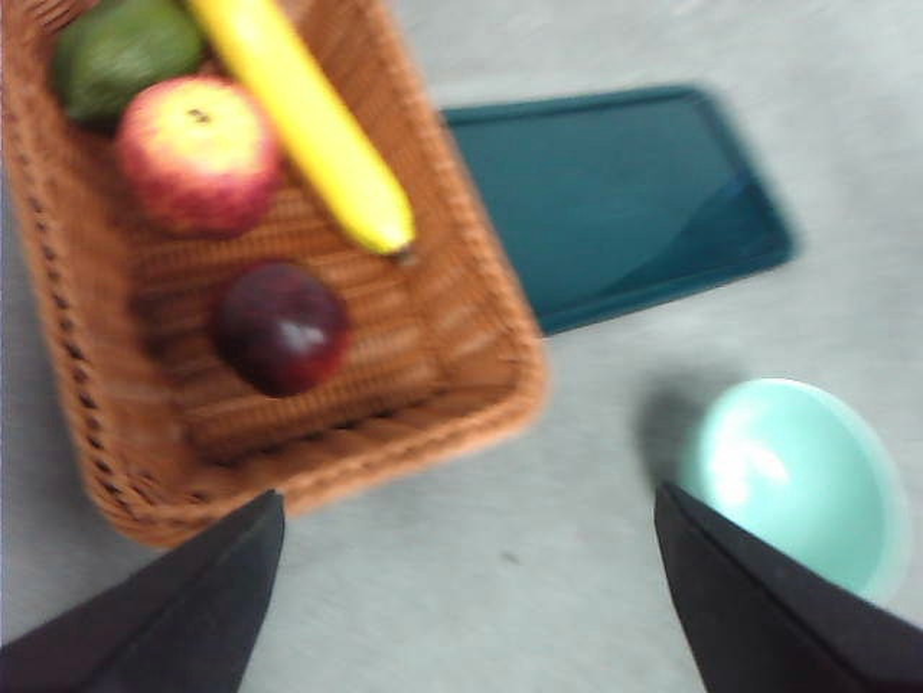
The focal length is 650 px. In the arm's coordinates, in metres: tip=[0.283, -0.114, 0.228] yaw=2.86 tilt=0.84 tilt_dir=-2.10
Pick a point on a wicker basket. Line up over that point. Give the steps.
Wicker basket: pixel (180, 443)
Going straight down, the gripper lands at: (355, 601)
Offset right in the picture ≈ -0.085 m
Offset up in the picture ≈ 0.063 m
Picture right, in the arm's axes = (cos(yaw), sin(yaw)) = (cos(2.86), sin(2.86)) = (-0.961, 0.278)
Picture up, in the arm's axes = (-sin(yaw), cos(yaw)) = (-0.278, -0.961)
Move = offset right × picture right + offset up × picture up = -0.085 × (-0.961, 0.278) + 0.063 × (-0.278, -0.961) = (0.064, -0.084) m
New position = tip + move = (0.283, -0.114) + (0.064, -0.084) = (0.347, -0.198) m
Length of the move = √(0.064² + (-0.084)²) = 0.106 m
Lined up before moving (within 0.02 m)? 0.106 ≥ 0.02, so no
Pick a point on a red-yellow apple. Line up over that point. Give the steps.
Red-yellow apple: pixel (196, 147)
Going straight down, the gripper lands at: (355, 601)
Offset right in the picture ≈ -0.089 m
Offset up in the picture ≈ 0.171 m
Picture right, in the arm's axes = (cos(yaw), sin(yaw)) = (cos(2.86), sin(2.86)) = (-0.961, 0.278)
Picture up, in the arm's axes = (-sin(yaw), cos(yaw)) = (-0.278, -0.961)
Move = offset right × picture right + offset up × picture up = -0.089 × (-0.961, 0.278) + 0.171 × (-0.278, -0.961) = (0.038, -0.189) m
New position = tip + move = (0.283, -0.114) + (0.038, -0.189) = (0.321, -0.303) m
Length of the move = √(0.038² + (-0.189)²) = 0.193 m
Lined up before moving (within 0.02 m)? 0.193 ≥ 0.02, so no
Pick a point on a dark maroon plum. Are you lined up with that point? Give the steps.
Dark maroon plum: pixel (280, 325)
Going straight down, the gripper lands at: (355, 601)
Offset right in the picture ≈ -0.047 m
Offset up in the picture ≈ 0.100 m
Picture right, in the arm's axes = (cos(yaw), sin(yaw)) = (cos(2.86), sin(2.86)) = (-0.961, 0.278)
Picture up, in the arm's axes = (-sin(yaw), cos(yaw)) = (-0.278, -0.961)
Move = offset right × picture right + offset up × picture up = -0.047 × (-0.961, 0.278) + 0.100 × (-0.278, -0.961) = (0.017, -0.109) m
New position = tip + move = (0.283, -0.114) + (0.017, -0.109) = (0.300, -0.223) m
Length of the move = √(0.017² + (-0.109)²) = 0.110 m
Lined up (within 0.02 m)? 0.110 ≥ 0.02, so no
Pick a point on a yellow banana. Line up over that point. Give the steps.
Yellow banana: pixel (257, 44)
Going straight down, the gripper lands at: (355, 601)
Offset right in the picture ≈ -0.075 m
Offset up in the picture ≈ 0.249 m
Picture right, in the arm's axes = (cos(yaw), sin(yaw)) = (cos(2.86), sin(2.86)) = (-0.961, 0.278)
Picture up, in the arm's axes = (-sin(yaw), cos(yaw)) = (-0.278, -0.961)
Move = offset right × picture right + offset up × picture up = -0.075 × (-0.961, 0.278) + 0.249 × (-0.278, -0.961) = (0.003, -0.260) m
New position = tip + move = (0.283, -0.114) + (0.003, -0.260) = (0.286, -0.374) m
Length of the move = √(0.003² + (-0.260)²) = 0.260 m
Lined up before moving (within 0.02 m)? 0.260 ≥ 0.02, so no
